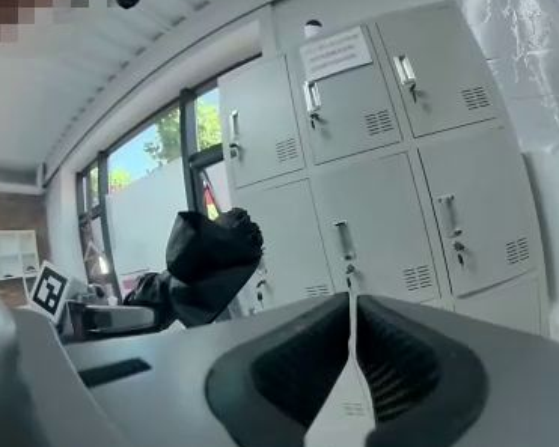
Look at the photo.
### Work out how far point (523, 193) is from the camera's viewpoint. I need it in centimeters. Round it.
40

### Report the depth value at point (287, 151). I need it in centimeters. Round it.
72

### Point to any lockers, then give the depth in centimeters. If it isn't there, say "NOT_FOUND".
(394, 163), 57 centimetres

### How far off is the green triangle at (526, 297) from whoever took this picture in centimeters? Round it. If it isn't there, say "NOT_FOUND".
NOT_FOUND

